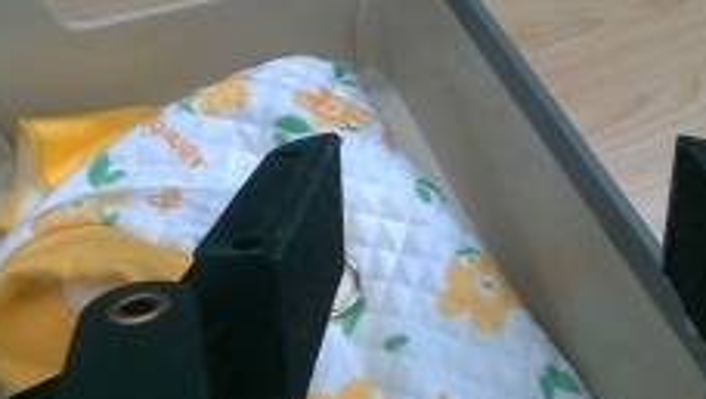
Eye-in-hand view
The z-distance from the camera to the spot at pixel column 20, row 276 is 20.7 cm.
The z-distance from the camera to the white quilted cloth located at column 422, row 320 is 21.9 cm.
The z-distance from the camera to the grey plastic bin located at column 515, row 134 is 21.5 cm.
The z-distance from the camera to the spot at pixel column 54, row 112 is 28.7 cm.
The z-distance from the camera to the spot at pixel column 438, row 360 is 21.2 cm.
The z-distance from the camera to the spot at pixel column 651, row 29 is 34.0 cm.
